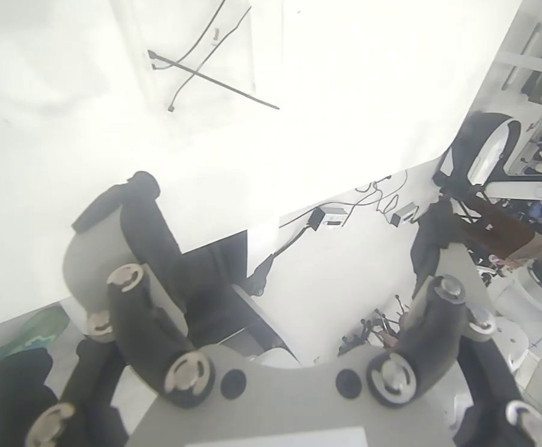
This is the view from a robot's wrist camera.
Camera distance of pixel [145, 179] (meters)? Round it.
=> approximately 0.11 metres
How far are pixel [157, 373] and pixel [178, 92] from each other (meters)? Round it.
=> approximately 0.20 metres
From where this photo was taken, how far away is pixel [106, 131] (meters)? Round it.
=> approximately 0.20 metres
